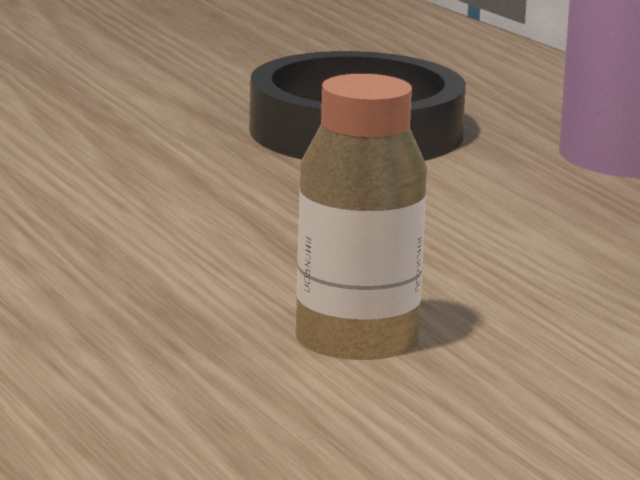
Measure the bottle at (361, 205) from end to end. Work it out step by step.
True size ≈ 9.7 cm
Edges: (356, 359), (367, 74)
Size in the image = √((367 − 356)² + (359 − 74)²) = 285 px
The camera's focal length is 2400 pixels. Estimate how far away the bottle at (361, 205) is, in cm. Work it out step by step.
Depth = focal length × true size ÷ size in the image = 2400 × 9.7 ÷ 285 = 81.7 cm
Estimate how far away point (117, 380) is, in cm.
79.4
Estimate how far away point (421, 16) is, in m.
1.249
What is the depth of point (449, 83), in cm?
104.9
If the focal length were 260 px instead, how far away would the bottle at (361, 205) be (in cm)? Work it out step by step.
Depth = focal length × true size ÷ size in the image = 260 × 9.7 ÷ 285 = 8.8 cm
